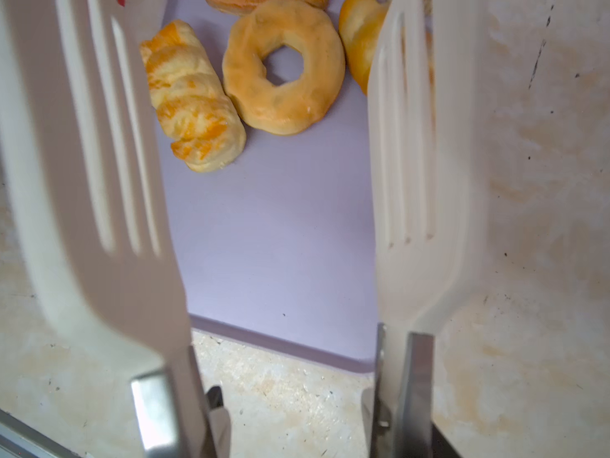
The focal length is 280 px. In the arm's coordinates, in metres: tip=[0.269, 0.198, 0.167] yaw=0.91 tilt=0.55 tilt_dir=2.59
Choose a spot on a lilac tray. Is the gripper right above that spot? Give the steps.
Lilac tray: pixel (273, 224)
Going straight down, the gripper lands at: (311, 318)
Error right in the picture: about -0.033 m
Error up in the picture: about 0.078 m
Picture right, in the arm's axes = (cos(yaw), sin(yaw)) = (cos(0.91), sin(0.91)) = (0.614, 0.790)
Picture up, in the arm's axes = (-sin(yaw), cos(yaw)) = (-0.790, 0.614)
Move = error right * picture right + error up * picture up = -0.033 * (0.614, 0.790) + 0.078 * (-0.790, 0.614) = (-0.082, 0.022) m
Target = tip + move = (0.269, 0.198) + (-0.082, 0.022) = (0.187, 0.220) m
Distance to move = sqrt((-0.082)^2 + 0.022^2) = 0.085 m
Lined up (within 0.02 m)? 0.085 >= 0.02, so no
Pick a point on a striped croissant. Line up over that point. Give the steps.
Striped croissant: pixel (198, 118)
Going straight down, the gripper lands at: (311, 318)
Error right in the picture: about -0.085 m
Error up in the picture: about 0.150 m
Picture right, in the arm's axes = (cos(yaw), sin(yaw)) = (cos(0.91), sin(0.91)) = (0.614, 0.790)
Picture up, in the arm's axes = (-sin(yaw), cos(yaw)) = (-0.790, 0.614)
Move = error right * picture right + error up * picture up = -0.085 * (0.614, 0.790) + 0.150 * (-0.790, 0.614) = (-0.171, 0.025) m
Target = tip + move = (0.269, 0.198) + (-0.171, 0.025) = (0.098, 0.223) m
Distance to move = sqrt((-0.171)^2 + 0.025^2) = 0.173 m
Lined up before moving (within 0.02 m)? 0.173 >= 0.02, so no
